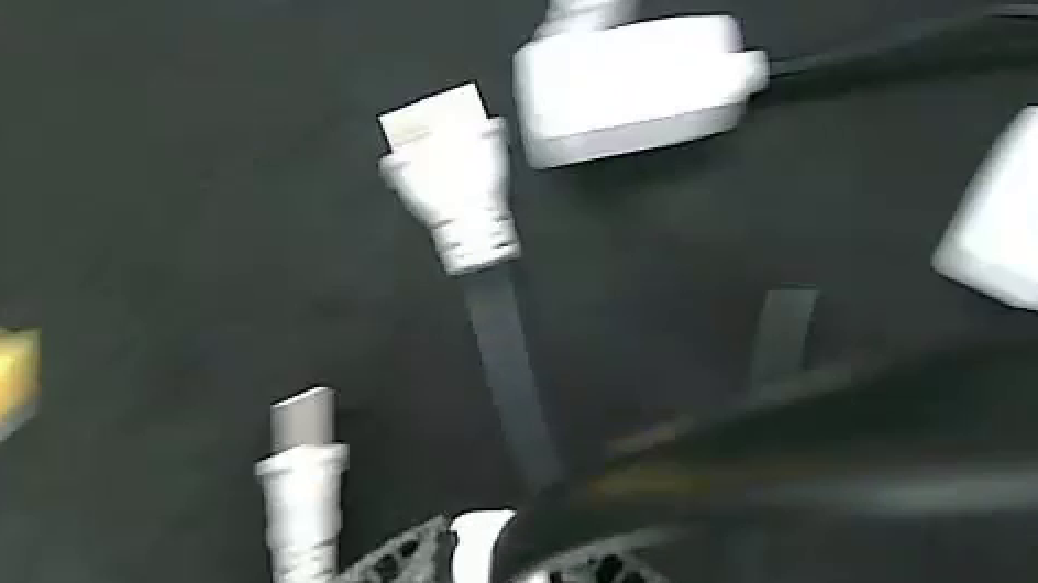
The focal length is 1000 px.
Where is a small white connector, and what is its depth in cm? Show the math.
Pixel: (445, 163)
Endpoints: (403, 199), (507, 164)
Span in pixels = sqrt((507 - 403)^2 + (199 - 164)^2) = 110 px
Real span: about 3.1 cm
Depth = focal length * real span / span in pixels = 1000 * 3.1 / 110 = 28.2 cm
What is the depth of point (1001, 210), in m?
0.27
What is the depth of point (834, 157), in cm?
28.6
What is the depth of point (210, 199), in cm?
28.6
